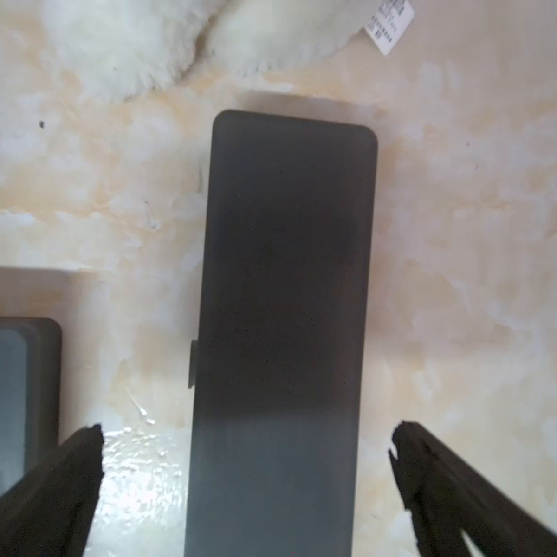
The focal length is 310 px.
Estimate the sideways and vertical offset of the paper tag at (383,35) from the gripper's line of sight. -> Right by 6.6 centimeters, then up by 11.7 centimeters.
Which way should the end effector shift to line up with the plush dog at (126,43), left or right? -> Left.
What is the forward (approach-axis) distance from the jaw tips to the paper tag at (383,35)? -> About 12.3 centimeters.
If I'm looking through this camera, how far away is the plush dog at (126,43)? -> About 11.6 centimeters.
